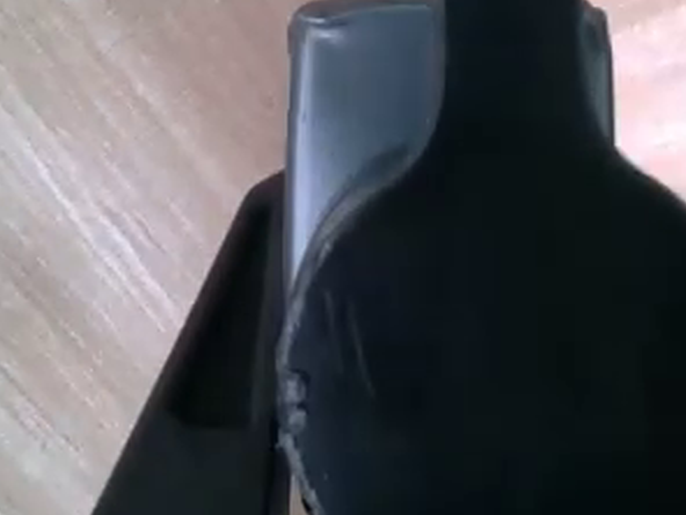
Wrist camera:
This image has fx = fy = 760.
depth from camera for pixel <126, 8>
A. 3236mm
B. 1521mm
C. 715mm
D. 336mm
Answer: D
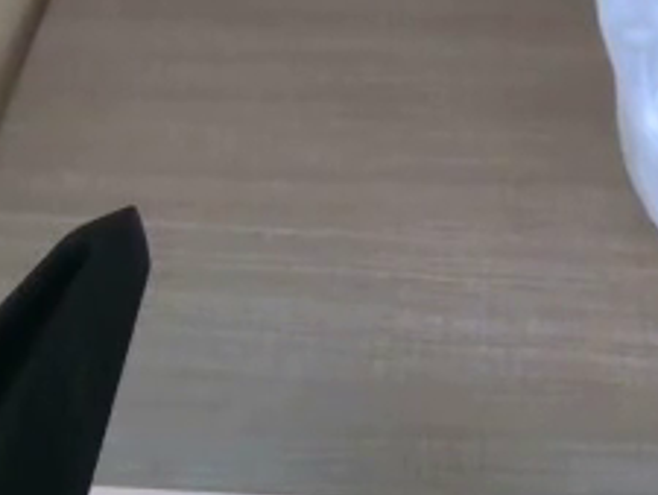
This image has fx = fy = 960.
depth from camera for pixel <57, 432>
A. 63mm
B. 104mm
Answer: B
